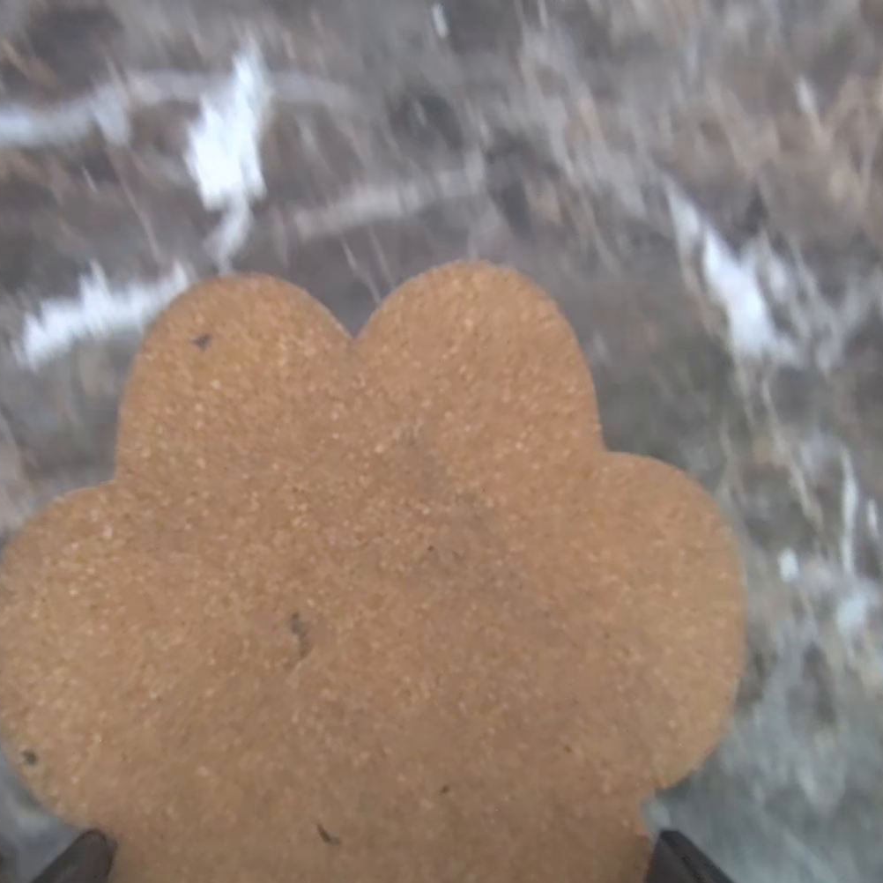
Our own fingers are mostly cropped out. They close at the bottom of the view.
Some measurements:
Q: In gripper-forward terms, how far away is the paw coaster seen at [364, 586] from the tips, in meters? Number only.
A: 0.018
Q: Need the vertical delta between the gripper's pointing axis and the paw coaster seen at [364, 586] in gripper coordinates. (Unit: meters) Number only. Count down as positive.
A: -0.038
